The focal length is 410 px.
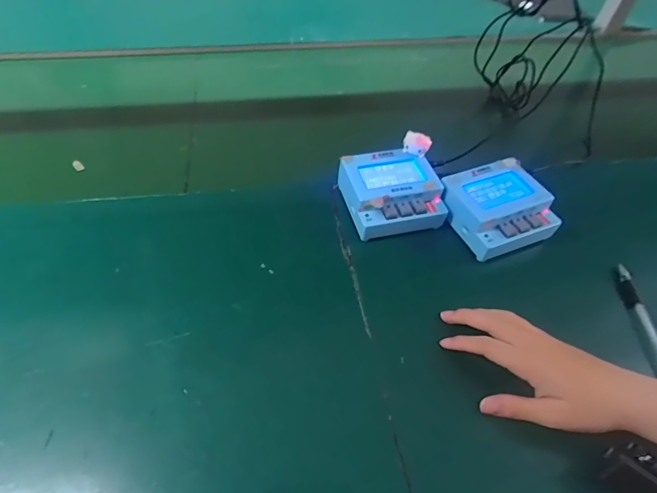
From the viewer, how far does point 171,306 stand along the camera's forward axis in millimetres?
397

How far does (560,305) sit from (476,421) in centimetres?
20.3

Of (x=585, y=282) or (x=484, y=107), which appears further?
(x=484, y=107)

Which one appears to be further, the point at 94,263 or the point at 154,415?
the point at 94,263

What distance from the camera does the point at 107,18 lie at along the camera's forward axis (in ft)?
3.612

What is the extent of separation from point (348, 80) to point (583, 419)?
816 millimetres

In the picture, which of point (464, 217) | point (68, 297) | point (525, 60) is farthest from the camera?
point (525, 60)

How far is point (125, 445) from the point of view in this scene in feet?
1.043

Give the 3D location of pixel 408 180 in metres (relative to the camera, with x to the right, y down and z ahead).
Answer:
(0.091, -0.077, 0.479)

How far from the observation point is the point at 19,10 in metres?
1.077

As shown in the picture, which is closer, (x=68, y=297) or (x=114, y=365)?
(x=114, y=365)

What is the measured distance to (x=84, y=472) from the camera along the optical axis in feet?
0.999

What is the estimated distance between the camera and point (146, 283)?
1.355 ft

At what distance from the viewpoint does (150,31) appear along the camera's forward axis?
113.3cm

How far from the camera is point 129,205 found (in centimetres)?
47.5

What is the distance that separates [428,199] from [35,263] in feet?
1.423

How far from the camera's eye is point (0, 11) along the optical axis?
107.1 cm

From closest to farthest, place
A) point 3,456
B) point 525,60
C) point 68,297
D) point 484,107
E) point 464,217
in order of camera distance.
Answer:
point 3,456
point 68,297
point 464,217
point 525,60
point 484,107

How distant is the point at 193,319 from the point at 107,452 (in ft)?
0.421

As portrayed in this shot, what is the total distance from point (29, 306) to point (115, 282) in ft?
0.265

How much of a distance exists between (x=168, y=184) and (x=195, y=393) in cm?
36.1

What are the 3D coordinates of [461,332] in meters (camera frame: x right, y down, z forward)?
(0.125, 0.081, 0.394)

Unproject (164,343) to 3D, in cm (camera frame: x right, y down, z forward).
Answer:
(-15.2, 9.0, 37.3)
